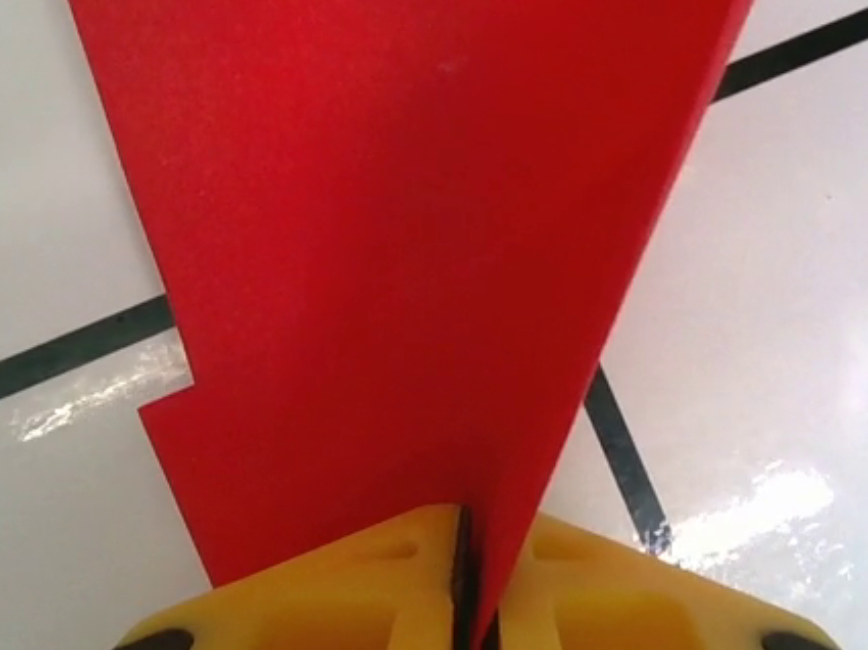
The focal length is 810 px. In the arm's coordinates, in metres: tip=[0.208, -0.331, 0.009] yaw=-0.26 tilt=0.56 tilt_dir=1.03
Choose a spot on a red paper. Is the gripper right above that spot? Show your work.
Red paper: at (409, 9)
Going straight down, the gripper lands at: (474, 538)
Gap right in the image ~ -0.009 m
Gap up in the image ~ 0.064 m
Image right, in the arm's axes = (cos(yaw), sin(yaw)) = (cos(-0.26), sin(-0.26)) = (0.966, -0.257)
Image up, in the arm's axes = (-sin(yaw), cos(yaw)) = (0.257, 0.966)
Move = gap right * image right + gap up * image up = -0.009 * (0.966, -0.257) + 0.064 * (0.257, 0.966) = (0.008, 0.064) m
Target = tip + move = (0.208, -0.331) + (0.008, 0.064) = (0.216, -0.267) m
Distance to move = sqrt(0.008**2 + 0.064**2) = 0.064 m
Lined up (within 0.02 m)? 0.064 >= 0.02, so no
